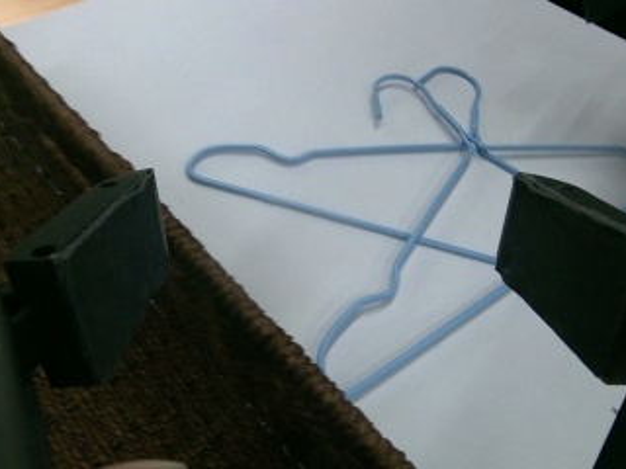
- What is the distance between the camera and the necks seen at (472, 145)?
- 338 millimetres
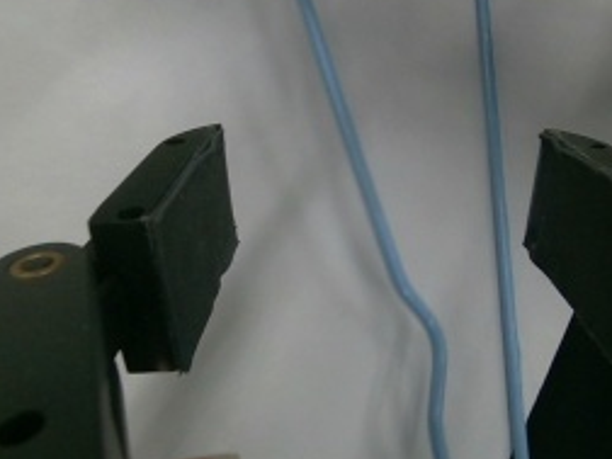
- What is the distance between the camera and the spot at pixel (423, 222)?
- 171 millimetres
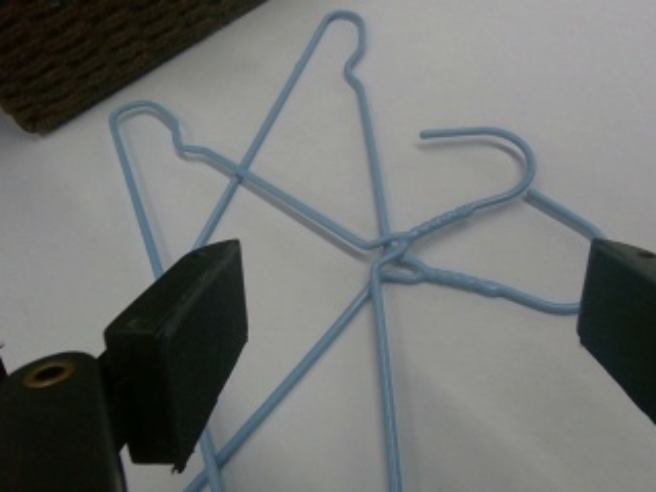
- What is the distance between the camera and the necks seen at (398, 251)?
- 209 millimetres
